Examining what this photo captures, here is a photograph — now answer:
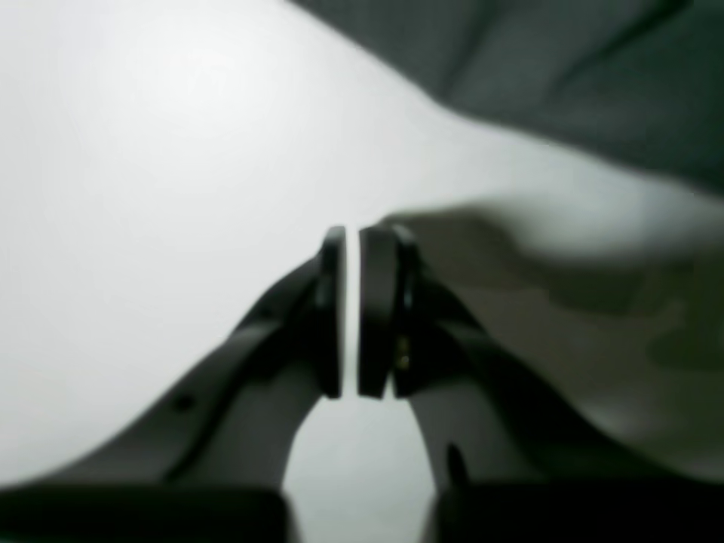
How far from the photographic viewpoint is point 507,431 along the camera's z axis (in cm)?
5.6

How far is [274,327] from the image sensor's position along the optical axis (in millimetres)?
78

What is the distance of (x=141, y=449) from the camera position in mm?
54

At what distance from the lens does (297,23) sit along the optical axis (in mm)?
96

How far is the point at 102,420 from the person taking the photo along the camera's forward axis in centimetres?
18.1

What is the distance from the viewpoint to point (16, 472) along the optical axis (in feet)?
0.714

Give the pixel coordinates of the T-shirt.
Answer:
(629, 76)
